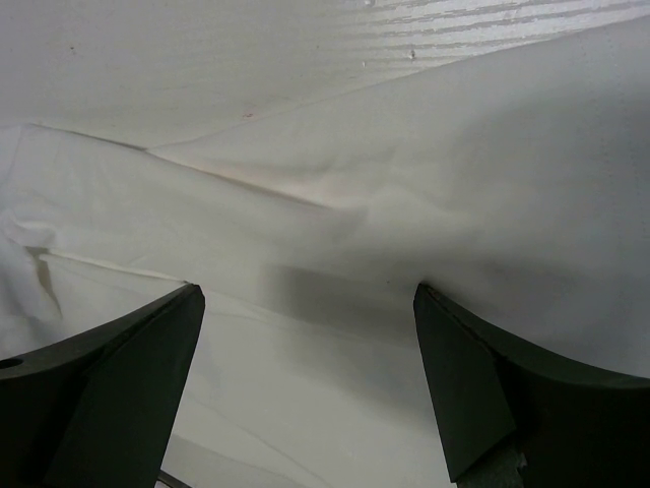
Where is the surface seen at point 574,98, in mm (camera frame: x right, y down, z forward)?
(73, -45, 116)

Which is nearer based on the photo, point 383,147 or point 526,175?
point 526,175

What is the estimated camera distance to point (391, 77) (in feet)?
0.459

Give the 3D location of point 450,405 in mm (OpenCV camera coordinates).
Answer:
(34, 43, 109)

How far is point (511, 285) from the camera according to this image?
143mm

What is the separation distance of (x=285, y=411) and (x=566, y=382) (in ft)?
0.653

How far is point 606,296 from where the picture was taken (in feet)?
0.423

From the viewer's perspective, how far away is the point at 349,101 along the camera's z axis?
0.494ft

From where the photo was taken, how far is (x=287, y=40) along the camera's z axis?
0.155 metres

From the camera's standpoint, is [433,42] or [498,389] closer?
[498,389]

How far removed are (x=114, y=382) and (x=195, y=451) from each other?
0.265 meters

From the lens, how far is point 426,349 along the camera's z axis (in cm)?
13.6

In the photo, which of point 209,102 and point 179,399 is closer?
point 179,399

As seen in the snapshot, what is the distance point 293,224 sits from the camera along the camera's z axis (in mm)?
184

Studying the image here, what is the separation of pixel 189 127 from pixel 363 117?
9.5 centimetres

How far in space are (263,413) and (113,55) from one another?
0.220 m

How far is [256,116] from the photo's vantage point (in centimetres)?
17.4

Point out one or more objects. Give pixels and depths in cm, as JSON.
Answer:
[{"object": "white shirt", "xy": [457, 183], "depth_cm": 14.1}]
